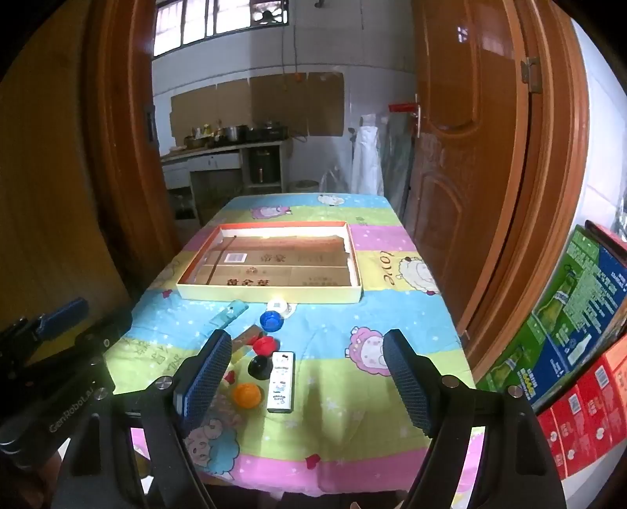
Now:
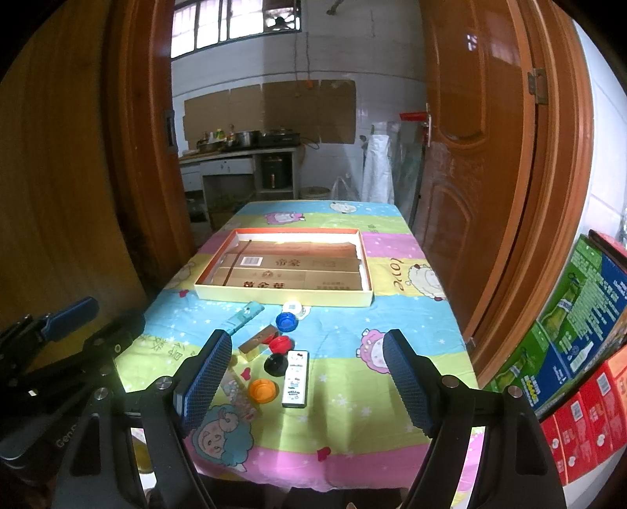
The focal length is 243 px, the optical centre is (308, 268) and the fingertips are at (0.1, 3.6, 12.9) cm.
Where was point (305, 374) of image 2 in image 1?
[291, 377]
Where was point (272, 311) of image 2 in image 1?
[256, 310]
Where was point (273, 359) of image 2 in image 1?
[257, 361]
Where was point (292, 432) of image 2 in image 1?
[279, 439]
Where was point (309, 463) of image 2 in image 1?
[298, 471]
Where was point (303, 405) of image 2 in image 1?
[290, 410]
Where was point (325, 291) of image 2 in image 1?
[311, 287]
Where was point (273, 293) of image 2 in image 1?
[258, 291]
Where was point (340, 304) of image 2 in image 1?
[327, 301]
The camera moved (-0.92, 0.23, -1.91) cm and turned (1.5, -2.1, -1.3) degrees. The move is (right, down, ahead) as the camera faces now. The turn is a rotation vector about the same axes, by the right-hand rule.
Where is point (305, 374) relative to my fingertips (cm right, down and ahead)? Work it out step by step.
In image 1: (291, 377)
Lens distortion: small
With the camera's turn undone = (291, 377) rotated by (-1.5, 2.1, 1.3) degrees = (297, 384)
Parallax in y = 384 - 374 = 10 px
Pixels from centre = 384 - 268 = 116 px
Depth = (focal length * move down - pixels from centre * move ahead) / parallax = (243 * 0.23 - 116 * (-1.91)) / 10 = (55.89 - (-221.56)) / 10 = 277.45 / 10 = 27.7 cm
Right of the camera ≈ -0.4 cm
Down from the camera ≈ 13.1 cm
From the fingertips = (right, down, depth) - fingertips = (-0.4, 13.1, 27.7) - (0.1, 3.6, 12.9) = (-0.5, 9.5, 14.8) cm
Between the fingers? no
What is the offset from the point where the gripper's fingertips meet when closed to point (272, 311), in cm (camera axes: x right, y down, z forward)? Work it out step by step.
In image 1: (256, 310)
Lens distortion: small
With the camera's turn undone = (256, 310) rotated by (-1.5, 2.1, 1.3) degrees = (264, 315)
Parallax in x = 264 - 272 = -8 px, too small to triangulate
Depth by eye ≈ 37.8 cm
Right of the camera ≈ -5.8 cm
Down from the camera ≈ 6.8 cm
From the fingertips = (right, down, depth) - fingertips = (-5.8, 6.8, 37.8) - (0.1, 3.6, 12.9) = (-5.9, 3.2, 24.9) cm
Between the fingers? no
